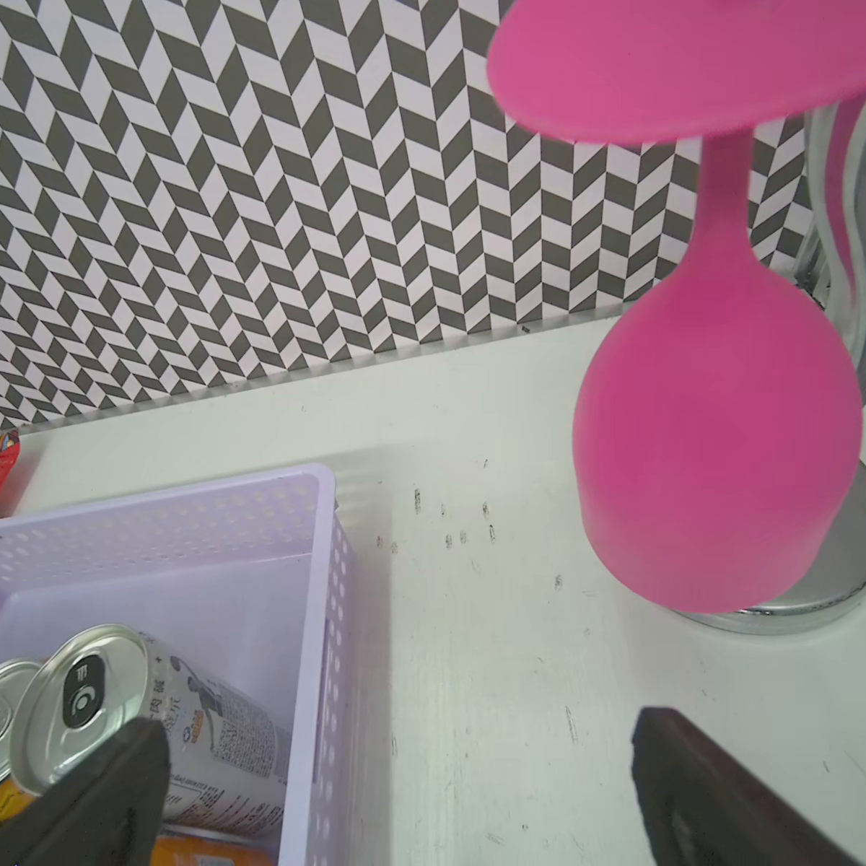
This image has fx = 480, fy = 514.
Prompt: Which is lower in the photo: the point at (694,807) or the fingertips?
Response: The point at (694,807).

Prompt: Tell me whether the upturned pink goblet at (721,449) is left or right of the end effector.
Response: right

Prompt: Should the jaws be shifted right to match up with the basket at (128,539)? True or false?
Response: False.

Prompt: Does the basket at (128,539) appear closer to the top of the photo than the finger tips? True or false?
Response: True.

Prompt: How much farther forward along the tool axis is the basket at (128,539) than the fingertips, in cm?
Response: 23.0

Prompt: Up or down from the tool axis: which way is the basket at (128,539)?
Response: down

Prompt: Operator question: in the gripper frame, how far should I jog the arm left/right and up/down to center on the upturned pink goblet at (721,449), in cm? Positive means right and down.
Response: 8.9, -3.3

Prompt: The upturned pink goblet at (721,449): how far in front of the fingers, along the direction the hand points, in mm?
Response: 50

